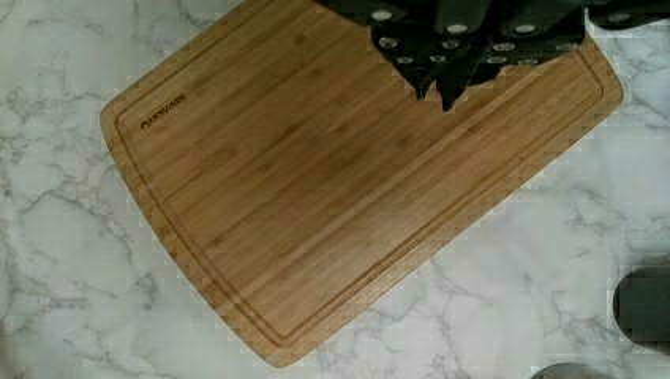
### the depth at the cutting board at (316, 196)?
(A) 69.3 cm (B) 44.9 cm (C) 29.1 cm
B

### Distance between the spot at pixel (639, 201) and the cutting board at (316, 196) please
(A) 29.6 cm (B) 43.6 cm (C) 94.7 cm (D) 64.2 cm
A

### Does the spot at pixel (296, 242) fall at a range of less than 100 cm from the camera?
(A) Yes (B) No
A

